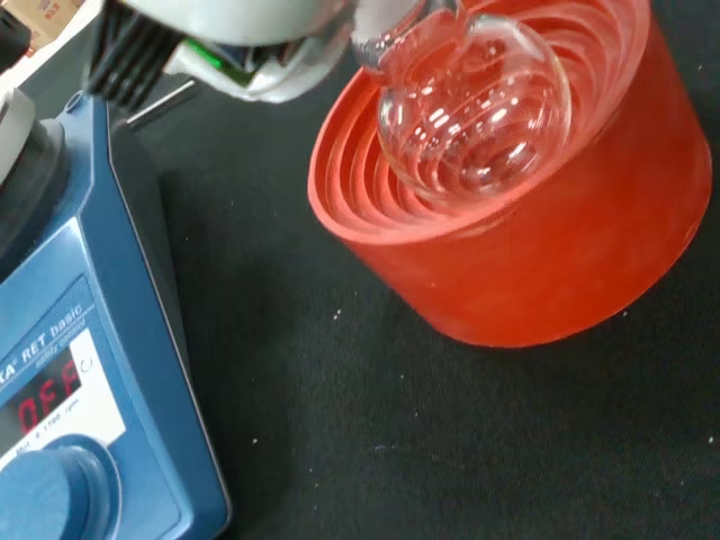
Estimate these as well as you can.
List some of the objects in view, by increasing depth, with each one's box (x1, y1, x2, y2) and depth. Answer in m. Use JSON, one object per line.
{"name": "blue hotplate stirrer", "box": [0, 90, 231, 540], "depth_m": 0.196}
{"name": "metal rod", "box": [126, 80, 197, 128], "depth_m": 0.436}

